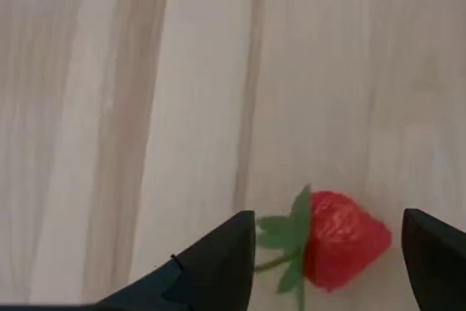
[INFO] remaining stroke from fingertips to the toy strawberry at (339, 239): 0.5 cm
